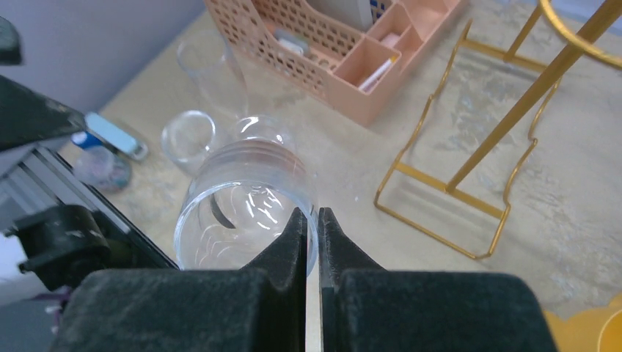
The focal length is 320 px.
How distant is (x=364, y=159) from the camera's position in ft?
1.588

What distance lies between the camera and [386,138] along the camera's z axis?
49.1 centimetres

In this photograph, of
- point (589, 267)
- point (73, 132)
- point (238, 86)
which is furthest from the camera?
point (589, 267)

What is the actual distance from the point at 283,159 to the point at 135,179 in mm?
456

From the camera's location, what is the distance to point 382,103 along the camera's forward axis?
49.4 centimetres

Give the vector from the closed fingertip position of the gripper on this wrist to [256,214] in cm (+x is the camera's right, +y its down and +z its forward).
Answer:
(-3.0, 0.2, 1.4)

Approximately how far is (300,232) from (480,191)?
0.411 meters

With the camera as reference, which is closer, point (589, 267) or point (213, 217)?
point (213, 217)

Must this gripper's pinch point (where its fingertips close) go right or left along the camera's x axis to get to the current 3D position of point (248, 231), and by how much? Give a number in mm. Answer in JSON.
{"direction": "left", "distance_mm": 34}

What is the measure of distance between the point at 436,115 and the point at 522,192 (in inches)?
6.50

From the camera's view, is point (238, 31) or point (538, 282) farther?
point (238, 31)

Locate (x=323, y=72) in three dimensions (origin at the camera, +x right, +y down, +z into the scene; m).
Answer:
(0.009, -0.154, 0.453)

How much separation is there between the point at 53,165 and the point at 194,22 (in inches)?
14.70

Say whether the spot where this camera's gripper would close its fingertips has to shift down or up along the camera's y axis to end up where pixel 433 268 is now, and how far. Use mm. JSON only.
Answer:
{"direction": "down", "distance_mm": 99}

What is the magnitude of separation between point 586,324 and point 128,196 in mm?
588

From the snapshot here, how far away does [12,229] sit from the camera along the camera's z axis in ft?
1.090

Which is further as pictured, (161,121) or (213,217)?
(161,121)

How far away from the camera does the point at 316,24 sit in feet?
1.666

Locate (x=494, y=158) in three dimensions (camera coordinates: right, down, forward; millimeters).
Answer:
(257, -33, 460)

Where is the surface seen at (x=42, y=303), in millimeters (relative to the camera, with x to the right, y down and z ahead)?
(-401, 179, 459)

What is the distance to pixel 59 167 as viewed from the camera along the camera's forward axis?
0.545 metres

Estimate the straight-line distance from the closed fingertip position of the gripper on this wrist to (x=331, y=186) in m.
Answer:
0.326

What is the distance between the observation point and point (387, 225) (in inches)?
17.49

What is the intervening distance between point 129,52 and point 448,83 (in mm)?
583

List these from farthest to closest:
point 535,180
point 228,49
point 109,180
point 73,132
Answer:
1. point 109,180
2. point 535,180
3. point 228,49
4. point 73,132

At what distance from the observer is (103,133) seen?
1.650ft

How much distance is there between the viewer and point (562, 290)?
0.390 m
